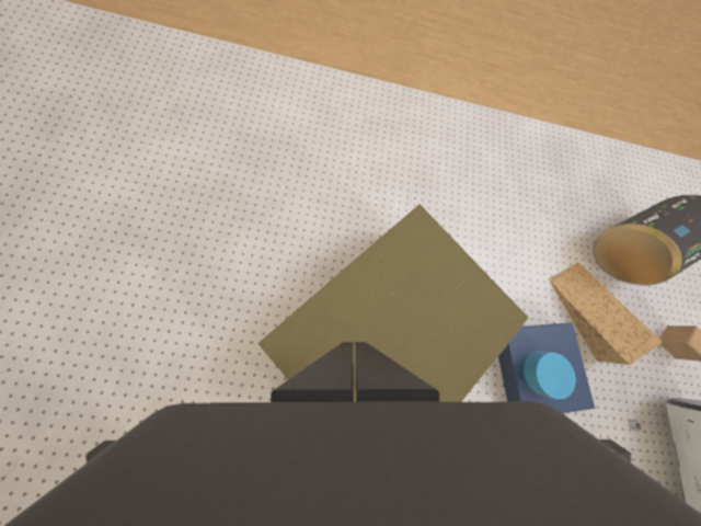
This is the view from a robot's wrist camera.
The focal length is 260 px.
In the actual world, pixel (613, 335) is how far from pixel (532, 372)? 11.5 cm.
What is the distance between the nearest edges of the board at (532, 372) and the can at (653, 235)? 9.5 cm.
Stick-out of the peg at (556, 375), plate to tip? 1.6 cm.
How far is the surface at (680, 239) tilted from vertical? 86 degrees.
